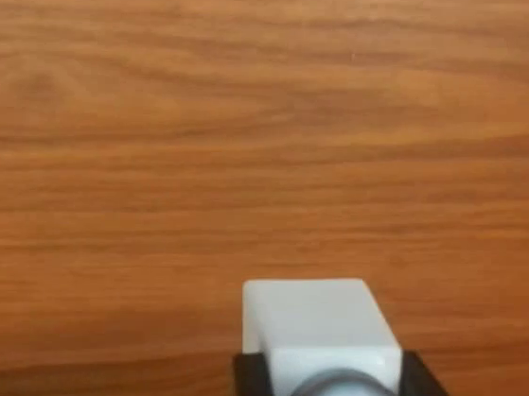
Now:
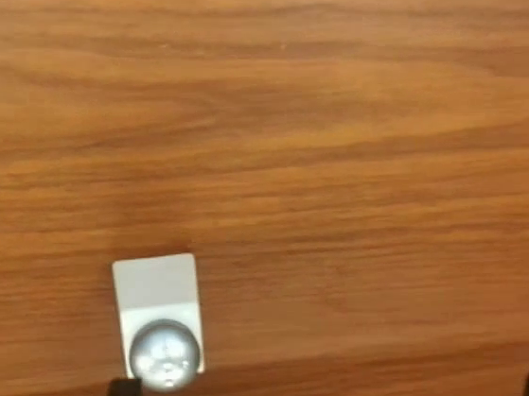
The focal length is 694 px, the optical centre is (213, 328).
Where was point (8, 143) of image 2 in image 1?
[109, 129]
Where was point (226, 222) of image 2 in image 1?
[295, 210]
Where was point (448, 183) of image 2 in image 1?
[493, 185]
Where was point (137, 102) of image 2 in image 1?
[225, 98]
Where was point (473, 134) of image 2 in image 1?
[517, 141]
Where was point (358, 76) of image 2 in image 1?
[418, 84]
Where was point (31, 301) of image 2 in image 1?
[115, 274]
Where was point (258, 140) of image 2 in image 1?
[328, 137]
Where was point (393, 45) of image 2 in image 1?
[450, 59]
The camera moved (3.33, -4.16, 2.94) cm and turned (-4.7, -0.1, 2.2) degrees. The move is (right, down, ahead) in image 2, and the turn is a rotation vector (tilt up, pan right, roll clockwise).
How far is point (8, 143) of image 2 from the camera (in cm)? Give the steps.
Match in image 1: (109, 129)
Lens distortion: small
Without the rotation = (109, 129) rotated by (4.7, 0.1, -2.2) degrees = (99, 70)
Shift in x = 99 - 8 = 91 px
Pixels from centre = 99 - 213 = -114 px
Depth = (focal length * move right - pixels from centre * move ahead) / shift = (694 * 3.33 - (-114) * 2.94) / 91 = (2311.02 - (-335.16)) / 91 = 2646.18 / 91 = 29.1 cm
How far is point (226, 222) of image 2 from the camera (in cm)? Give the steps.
Match in image 1: (295, 210)
Lens distortion: small
Without the rotation = (295, 210) rotated by (4.7, 0.1, -2.2) degrees = (292, 147)
Shift in y = 147 - 222 = -75 px
Pixels from centre = 147 - 328 = -181 px
Depth = (focal length * move down - pixels from centre * move ahead) / shift = (694 * (-4.16) - (-181) * 2.94) / (-75) = (-2887.04 - (-532.14)) / (-75) = -2354.9 / (-75) = 31.4 cm
